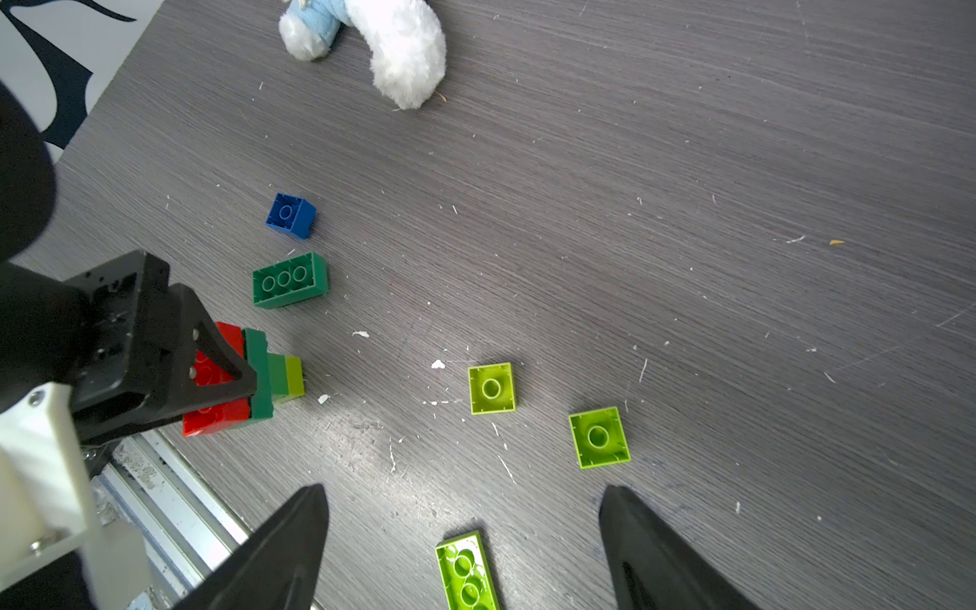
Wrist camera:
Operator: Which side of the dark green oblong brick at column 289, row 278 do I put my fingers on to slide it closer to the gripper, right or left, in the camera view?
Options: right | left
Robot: left
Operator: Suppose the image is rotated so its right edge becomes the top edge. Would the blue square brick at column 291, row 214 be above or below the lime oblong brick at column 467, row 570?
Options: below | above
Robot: below
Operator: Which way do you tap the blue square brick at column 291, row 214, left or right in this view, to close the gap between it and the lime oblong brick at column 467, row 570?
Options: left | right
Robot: right
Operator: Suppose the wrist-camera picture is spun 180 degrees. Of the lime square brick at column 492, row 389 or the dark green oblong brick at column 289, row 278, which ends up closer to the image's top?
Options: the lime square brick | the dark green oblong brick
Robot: the lime square brick
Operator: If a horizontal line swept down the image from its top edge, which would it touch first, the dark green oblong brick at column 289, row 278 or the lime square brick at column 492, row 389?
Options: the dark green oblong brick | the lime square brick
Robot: the dark green oblong brick
